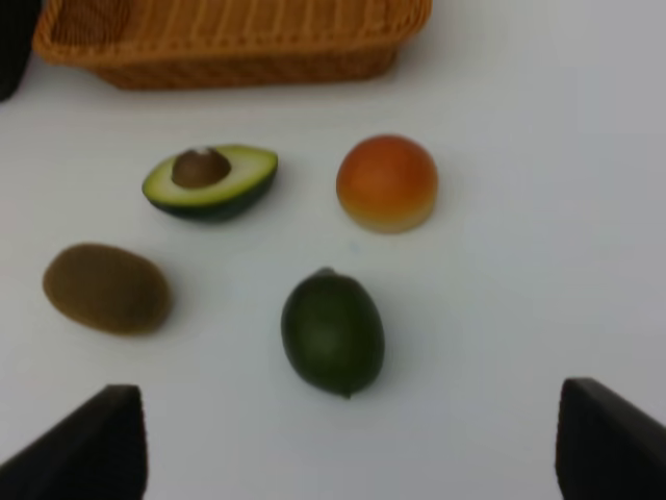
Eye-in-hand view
Operator: Find the depth of point column 512, row 52. Give it in cm. Roughly is fine. Return JSON.
Robot: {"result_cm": 50}
Operator: At what distance from the camera does point column 80, row 305 appear? Give it in cm. Roughly is fine. Return JSON.
Robot: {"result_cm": 37}
Operator: What depth would a depth sensor at the camera report for point column 60, row 377? Give it in cm. Roughly is fine. Return JSON.
Robot: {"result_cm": 39}
Operator: I want to know how far point column 334, row 264 is from the camera. Give it in cm. Roughly is fine. Return JSON.
Robot: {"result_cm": 41}
